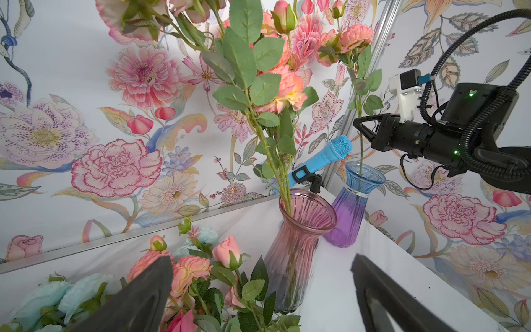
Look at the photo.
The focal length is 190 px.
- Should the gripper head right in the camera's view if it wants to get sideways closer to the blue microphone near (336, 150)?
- yes
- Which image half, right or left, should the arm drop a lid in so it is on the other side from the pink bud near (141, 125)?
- right
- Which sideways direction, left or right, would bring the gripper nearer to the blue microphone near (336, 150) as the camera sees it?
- right
